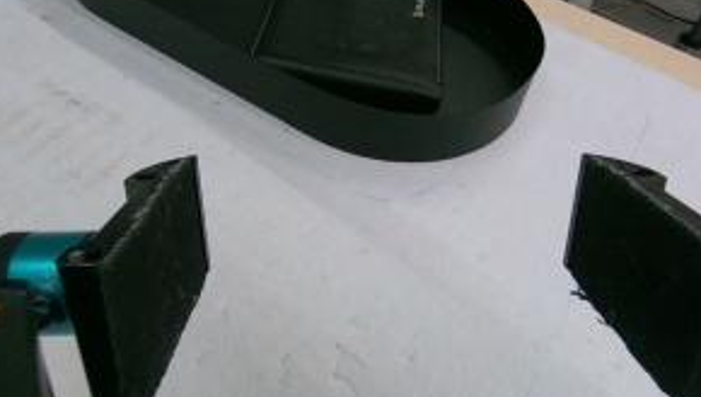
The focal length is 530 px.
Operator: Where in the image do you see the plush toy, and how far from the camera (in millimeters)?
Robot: plush toy not visible
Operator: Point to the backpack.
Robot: not found
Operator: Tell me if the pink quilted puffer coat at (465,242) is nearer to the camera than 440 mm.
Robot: not in frame
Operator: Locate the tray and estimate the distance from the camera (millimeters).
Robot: (366,129), 236 mm
